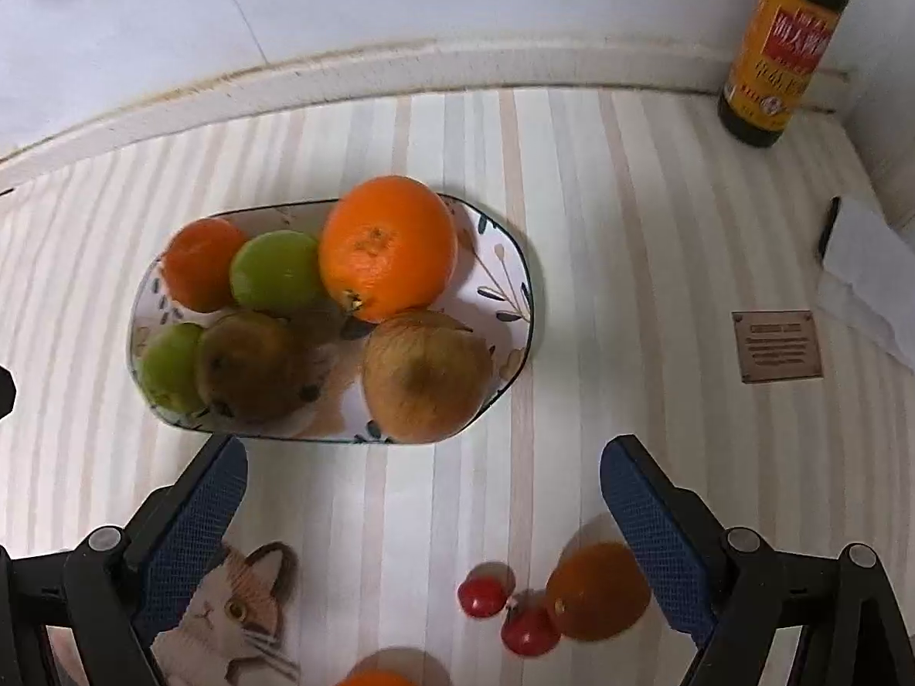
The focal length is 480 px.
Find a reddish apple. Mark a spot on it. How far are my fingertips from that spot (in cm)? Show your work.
Where the fingertips would meet: at (425, 439), depth ≈ 12.9 cm
Reddish apple: at (426, 373), depth ≈ 20.8 cm
Ahead = object depth − fingertip depth = 20.8 − 12.9 = 7.9 cm
Right of the fingertips ≈ 0.1 cm
Down from the fingertips ≈ -0.8 cm
Distance = √(ahead² + right² + down²) = √(7.9² + 0.1² + (-0.8)²) = 7.9 cm
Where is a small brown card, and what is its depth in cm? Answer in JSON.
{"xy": [777, 345], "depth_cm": 25.6}
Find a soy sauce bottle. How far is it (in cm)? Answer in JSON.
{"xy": [784, 39], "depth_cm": 21.4}
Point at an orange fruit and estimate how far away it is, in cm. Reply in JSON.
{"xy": [595, 591], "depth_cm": 18.5}
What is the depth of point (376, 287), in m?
0.237
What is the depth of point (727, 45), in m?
0.296
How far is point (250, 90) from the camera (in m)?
0.371
